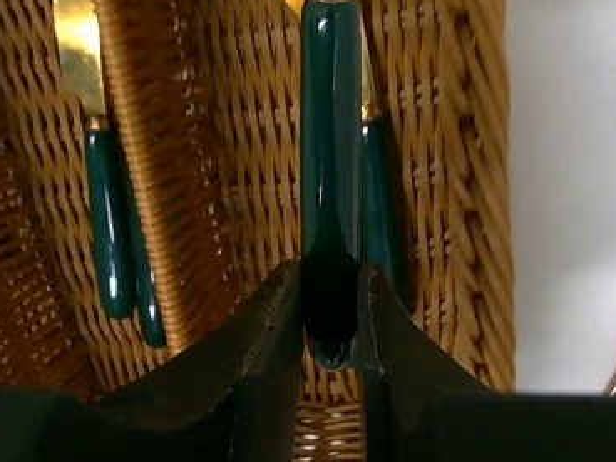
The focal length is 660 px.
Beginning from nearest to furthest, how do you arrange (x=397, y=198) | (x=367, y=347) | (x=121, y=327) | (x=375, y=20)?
(x=367, y=347)
(x=375, y=20)
(x=397, y=198)
(x=121, y=327)

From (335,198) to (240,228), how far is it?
0.125 meters

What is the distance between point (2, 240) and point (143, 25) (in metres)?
0.116

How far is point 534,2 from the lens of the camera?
206 mm

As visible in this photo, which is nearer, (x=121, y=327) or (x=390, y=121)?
(x=390, y=121)

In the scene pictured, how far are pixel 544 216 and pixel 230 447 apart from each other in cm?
19.6

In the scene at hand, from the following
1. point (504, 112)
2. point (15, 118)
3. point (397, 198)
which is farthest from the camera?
point (15, 118)

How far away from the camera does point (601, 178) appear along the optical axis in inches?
8.86

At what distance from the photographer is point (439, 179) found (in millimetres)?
226

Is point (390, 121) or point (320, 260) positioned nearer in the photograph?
point (320, 260)

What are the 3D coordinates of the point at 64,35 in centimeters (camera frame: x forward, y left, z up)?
(23.1, 8.5, 6.8)

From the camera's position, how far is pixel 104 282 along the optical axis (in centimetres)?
26.6

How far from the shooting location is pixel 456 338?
0.201 m

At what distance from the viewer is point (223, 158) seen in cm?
24.1

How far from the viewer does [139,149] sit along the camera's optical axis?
0.636 feet

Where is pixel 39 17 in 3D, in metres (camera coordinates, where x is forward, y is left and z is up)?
(0.238, 0.096, 0.077)

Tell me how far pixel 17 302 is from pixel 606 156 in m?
0.230

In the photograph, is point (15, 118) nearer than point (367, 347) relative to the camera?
No

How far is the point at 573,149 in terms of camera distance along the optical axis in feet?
0.732

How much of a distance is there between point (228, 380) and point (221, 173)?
0.166 metres

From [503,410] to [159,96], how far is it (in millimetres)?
185

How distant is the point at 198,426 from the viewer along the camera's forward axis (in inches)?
2.31

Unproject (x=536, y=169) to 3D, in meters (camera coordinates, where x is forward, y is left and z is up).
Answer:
(0.229, -0.082, 0.022)
